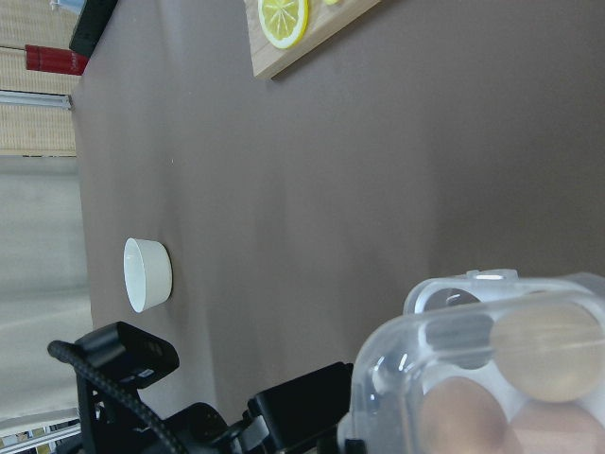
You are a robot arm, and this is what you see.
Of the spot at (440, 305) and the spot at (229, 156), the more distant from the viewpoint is the spot at (229, 156).
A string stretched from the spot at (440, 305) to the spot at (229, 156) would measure 316mm.
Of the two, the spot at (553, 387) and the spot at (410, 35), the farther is the spot at (410, 35).
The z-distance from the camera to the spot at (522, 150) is 223mm.
